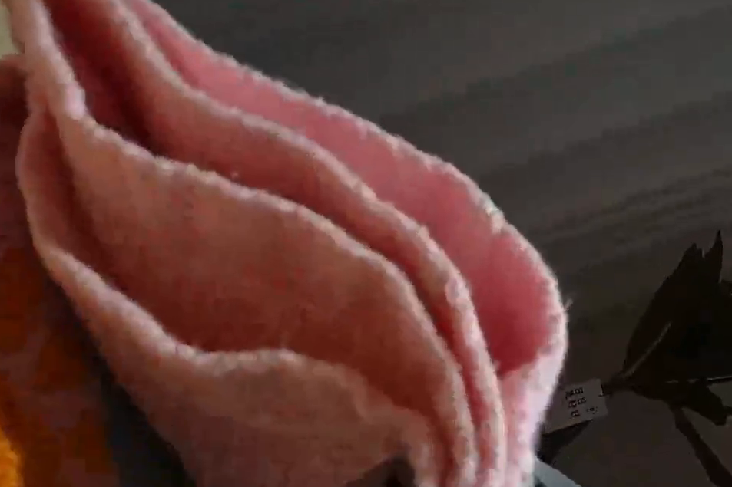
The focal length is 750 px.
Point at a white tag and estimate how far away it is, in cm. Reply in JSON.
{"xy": [583, 400], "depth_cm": 136.2}
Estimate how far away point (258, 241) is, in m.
0.12
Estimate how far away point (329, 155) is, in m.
0.12
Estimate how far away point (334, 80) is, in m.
1.00
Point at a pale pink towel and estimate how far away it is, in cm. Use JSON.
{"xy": [309, 300], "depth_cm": 11.7}
